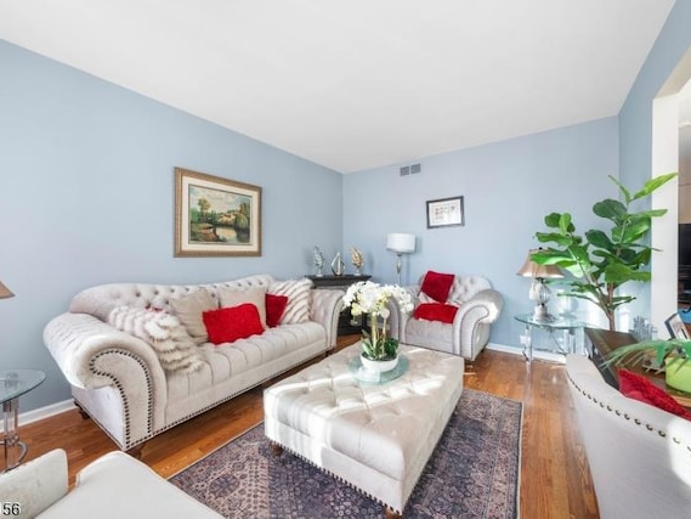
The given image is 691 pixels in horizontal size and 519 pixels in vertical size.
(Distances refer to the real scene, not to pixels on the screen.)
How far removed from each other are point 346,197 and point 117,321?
11.5ft

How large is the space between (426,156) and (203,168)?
278 centimetres

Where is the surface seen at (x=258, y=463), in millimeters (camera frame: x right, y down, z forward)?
(-477, 1109, 1512)

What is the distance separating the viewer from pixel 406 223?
4.02 m

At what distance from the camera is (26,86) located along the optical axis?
1.84m

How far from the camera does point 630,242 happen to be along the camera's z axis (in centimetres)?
179

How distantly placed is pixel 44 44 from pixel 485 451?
3.74m

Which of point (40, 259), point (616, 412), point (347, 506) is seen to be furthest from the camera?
point (40, 259)

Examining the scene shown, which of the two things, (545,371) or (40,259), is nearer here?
(40,259)

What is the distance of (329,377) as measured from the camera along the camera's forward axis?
1.69 m

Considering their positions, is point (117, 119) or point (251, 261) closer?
point (117, 119)

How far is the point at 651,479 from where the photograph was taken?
0.63 m

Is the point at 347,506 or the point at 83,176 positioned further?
the point at 83,176

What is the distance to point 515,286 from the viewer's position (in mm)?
3253

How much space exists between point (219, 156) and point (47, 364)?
7.21ft

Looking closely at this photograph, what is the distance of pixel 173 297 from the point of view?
225 cm

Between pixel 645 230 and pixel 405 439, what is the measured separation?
193 cm

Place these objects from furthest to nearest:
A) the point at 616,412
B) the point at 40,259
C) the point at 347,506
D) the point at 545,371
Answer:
the point at 545,371 → the point at 40,259 → the point at 347,506 → the point at 616,412

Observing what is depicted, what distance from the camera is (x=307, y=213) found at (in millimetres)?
3975

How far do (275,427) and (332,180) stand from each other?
3.61 metres

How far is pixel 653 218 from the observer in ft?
5.79

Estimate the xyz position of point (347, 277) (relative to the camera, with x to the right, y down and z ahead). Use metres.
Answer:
(0.03, 0.26, 3.89)

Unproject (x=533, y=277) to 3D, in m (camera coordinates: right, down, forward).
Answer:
(1.90, 0.19, 2.84)
